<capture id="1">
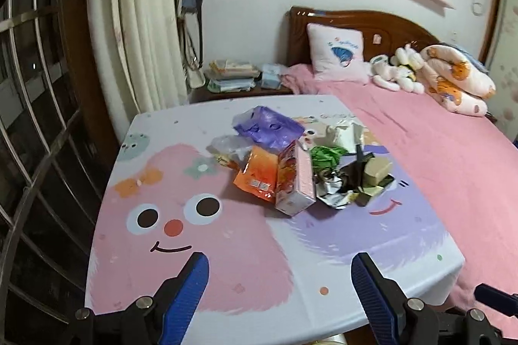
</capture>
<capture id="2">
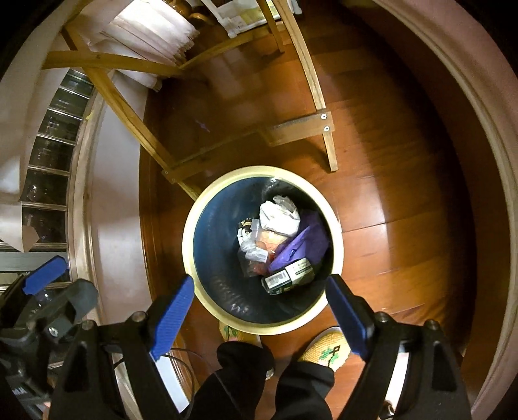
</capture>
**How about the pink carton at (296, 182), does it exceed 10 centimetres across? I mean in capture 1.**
Nope

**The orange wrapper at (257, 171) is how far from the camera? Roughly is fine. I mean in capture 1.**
40 centimetres from the camera.

